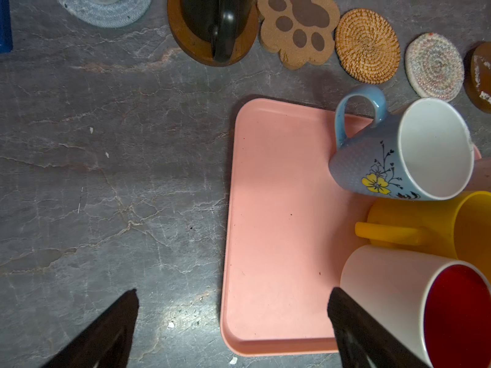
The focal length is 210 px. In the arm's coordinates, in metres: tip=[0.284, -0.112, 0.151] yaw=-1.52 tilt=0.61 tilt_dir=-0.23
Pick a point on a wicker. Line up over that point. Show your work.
Wicker: at (367, 44)
Going straight down, the gripper lands at: (206, 246)
Gap right in the picture ≈ 0.225 m
Gap up in the picture ≈ 0.257 m
Picture right, in the arm's axes = (cos(yaw), sin(yaw)) = (cos(-1.52), sin(-1.52)) = (0.051, -0.999)
Picture up, in the arm's axes = (-sin(yaw), cos(yaw)) = (0.999, 0.051)
Move = gap right * picture right + gap up * picture up = 0.225 * (0.051, -0.999) + 0.257 * (0.999, 0.051) = (0.268, -0.212) m
Target = tip + move = (0.284, -0.112) + (0.268, -0.212) = (0.552, -0.324) m
Distance to move = sqrt(0.268^2 + (-0.212)^2) = 0.342 m
Lined up already (within 0.02 m)? 0.342 >= 0.02, so no
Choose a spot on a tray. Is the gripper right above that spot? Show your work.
Tray: at (291, 244)
Going straight down, the gripper lands at: (206, 246)
Gap right in the picture ≈ 0.102 m
Gap up in the picture ≈ -0.001 m
Picture right, in the arm's axes = (cos(yaw), sin(yaw)) = (cos(-1.52), sin(-1.52)) = (0.051, -0.999)
Picture up, in the arm's axes = (-sin(yaw), cos(yaw)) = (0.999, 0.051)
Move = gap right * picture right + gap up * picture up = 0.102 * (0.051, -0.999) + (-0.001) * (0.999, 0.051) = (0.004, -0.102) m
Target = tip + move = (0.284, -0.112) + (0.004, -0.102) = (0.288, -0.214) m
Distance to move = sqrt(0.004^2 + (-0.102)^2) = 0.102 m
Lined up (within 0.02 m)? 0.102 >= 0.02, so no
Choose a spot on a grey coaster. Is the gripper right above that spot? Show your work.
Grey coaster: at (117, 14)
Going straight down, the gripper lands at: (206, 246)
Gap right in the picture ≈ -0.102 m
Gap up in the picture ≈ 0.238 m
Picture right, in the arm's axes = (cos(yaw), sin(yaw)) = (cos(-1.52), sin(-1.52)) = (0.051, -0.999)
Picture up, in the arm's axes = (-sin(yaw), cos(yaw)) = (0.999, 0.051)
Move = gap right * picture right + gap up * picture up = -0.102 * (0.051, -0.999) + 0.238 * (0.999, 0.051) = (0.233, 0.114) m
Target = tip + move = (0.284, -0.112) + (0.233, 0.114) = (0.517, 0.002) m
Distance to move = sqrt(0.233^2 + 0.114^2) = 0.259 m
Lined up (within 0.02 m)? 0.259 >= 0.02, so no
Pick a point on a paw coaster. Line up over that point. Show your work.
Paw coaster: at (299, 23)
Going straight down, the gripper lands at: (206, 246)
Gap right in the picture ≈ 0.119 m
Gap up in the picture ≈ 0.266 m
Picture right, in the arm's axes = (cos(yaw), sin(yaw)) = (cos(-1.52), sin(-1.52)) = (0.051, -0.999)
Picture up, in the arm's axes = (-sin(yaw), cos(yaw)) = (0.999, 0.051)
Move = gap right * picture right + gap up * picture up = 0.119 * (0.051, -0.999) + 0.266 * (0.999, 0.051) = (0.272, -0.105) m
Target = tip + move = (0.284, -0.112) + (0.272, -0.105) = (0.556, -0.217) m
Distance to move = sqrt(0.272^2 + (-0.105)^2) = 0.292 m
Lined up already (within 0.02 m)? 0.292 >= 0.02, so no
